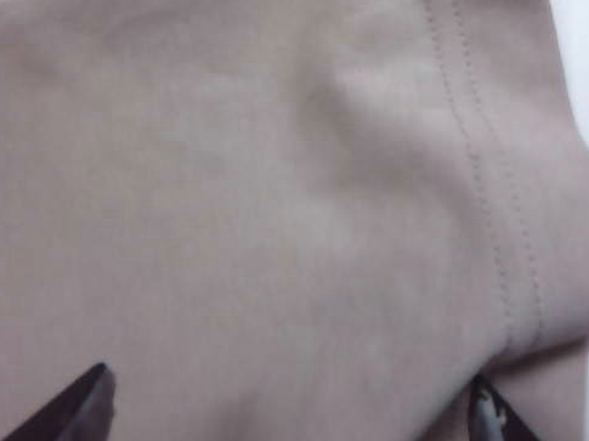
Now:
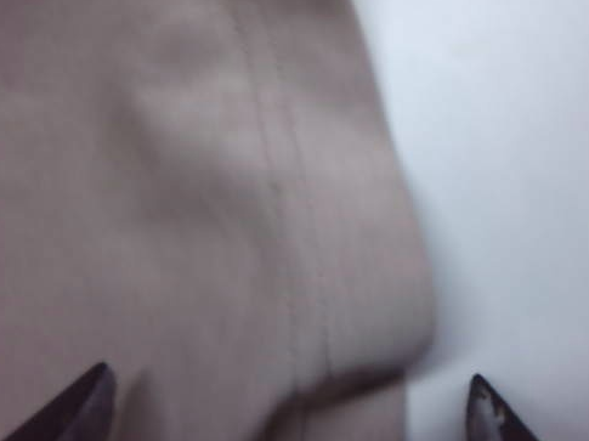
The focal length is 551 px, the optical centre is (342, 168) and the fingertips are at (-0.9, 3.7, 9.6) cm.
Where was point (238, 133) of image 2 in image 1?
[431, 110]
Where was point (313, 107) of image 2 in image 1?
[498, 88]
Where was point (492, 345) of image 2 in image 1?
out of view
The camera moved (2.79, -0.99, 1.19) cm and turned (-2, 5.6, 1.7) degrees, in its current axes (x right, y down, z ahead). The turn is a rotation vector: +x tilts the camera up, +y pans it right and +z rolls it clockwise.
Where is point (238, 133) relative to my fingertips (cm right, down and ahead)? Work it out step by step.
Match in image 1: (431, 110)
Lens distortion: small
Without the rotation = (431, 110) rotated by (2, -5.6, -1.7) degrees = (375, 89)
Parallax in x = 375 − 238 = 137 px
Pixels from centre = 375 − 342 = 33 px
Depth = (focal length × move right − pixels from centre × move ahead) / parallax = (551 × 2.79 − 33 × 1.19) / 137 = (1537.29 − 39.27) / 137 = 1498.02 / 137 = 10.9 cm
Right of the camera = (x − centre x) × depth / focal length = (238 − 342) × 10.9 / 551 = -2.1 cm
Down from the camera = (y − centre y) × depth / focal length = (133 − 168) × 10.9 / 551 = -0.7 cm
Offset = (right, down, depth) − fingertips = (-2.1, -0.7, 10.9) − (-0.9, 3.7, 9.6) = (-1.2, -4.4, 1.3) cm
Would the fingertips close on that exact spot? no
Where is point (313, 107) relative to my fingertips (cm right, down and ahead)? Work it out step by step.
Match in image 1: (498, 88)
Lens distortion: small
Without the rotation = (498, 88) rotated by (2, -5.6, -1.7) degrees = (439, 67)
Parallax in x = 439 − 313 = 126 px
Pixels from centre = 439 − 342 = 97 px
Depth = (focal length × move right − pixels from centre × move ahead) / parallax = (551 × 2.79 − 97 × 1.19) / 126 = (1537.29 − 115.43) / 126 = 1421.86 / 126 = 11.3 cm
Right of the camera = (x − centre x) × depth / focal length = (313 − 342) × 11.3 / 551 = -0.6 cm
Down from the camera = (y − centre y) × depth / focal length = (107 − 168) × 11.3 / 551 = -1.3 cm
Offset = (right, down, depth) − fingertips = (-0.6, -1.3, 11.3) − (-0.9, 3.7, 9.6) = (0.3, -5.0, 1.7) cm
Would the fingertips close on that exact spot? no
